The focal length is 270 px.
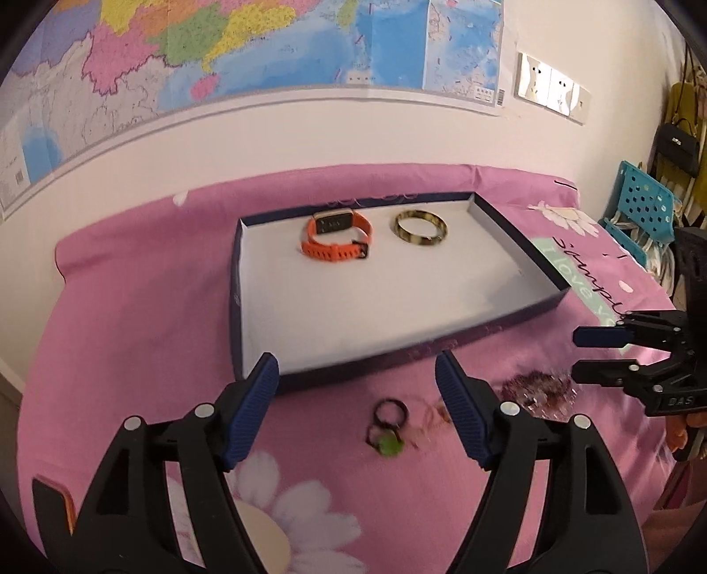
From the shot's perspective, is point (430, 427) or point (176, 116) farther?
point (176, 116)

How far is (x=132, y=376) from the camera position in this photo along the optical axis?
15.7cm

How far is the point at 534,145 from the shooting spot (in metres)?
0.387

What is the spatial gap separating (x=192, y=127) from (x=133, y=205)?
0.469 ft

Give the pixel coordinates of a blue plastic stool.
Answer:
(640, 198)

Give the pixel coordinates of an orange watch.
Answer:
[337,238]

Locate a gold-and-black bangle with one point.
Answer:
[420,227]

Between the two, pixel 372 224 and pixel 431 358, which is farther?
pixel 372 224

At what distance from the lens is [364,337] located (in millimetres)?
201

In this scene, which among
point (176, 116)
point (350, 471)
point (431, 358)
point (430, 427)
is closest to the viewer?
point (350, 471)

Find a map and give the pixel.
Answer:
[220, 53]

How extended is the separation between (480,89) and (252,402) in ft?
1.499

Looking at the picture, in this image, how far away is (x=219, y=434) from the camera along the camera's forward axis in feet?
0.212

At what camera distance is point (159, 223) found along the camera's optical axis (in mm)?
283

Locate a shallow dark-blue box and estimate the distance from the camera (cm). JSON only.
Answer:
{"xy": [238, 309], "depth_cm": 18.7}

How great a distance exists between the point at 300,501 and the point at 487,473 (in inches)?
4.55

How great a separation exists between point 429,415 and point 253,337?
0.455 feet

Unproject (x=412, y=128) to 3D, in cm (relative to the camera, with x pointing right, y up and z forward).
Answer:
(7.9, 22.0, 32.9)

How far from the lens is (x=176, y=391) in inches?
6.16

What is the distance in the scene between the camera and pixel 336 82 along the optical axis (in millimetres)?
263

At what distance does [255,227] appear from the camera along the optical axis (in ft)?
0.892

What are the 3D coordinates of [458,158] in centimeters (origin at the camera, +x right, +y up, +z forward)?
(16.3, 20.2, 37.8)
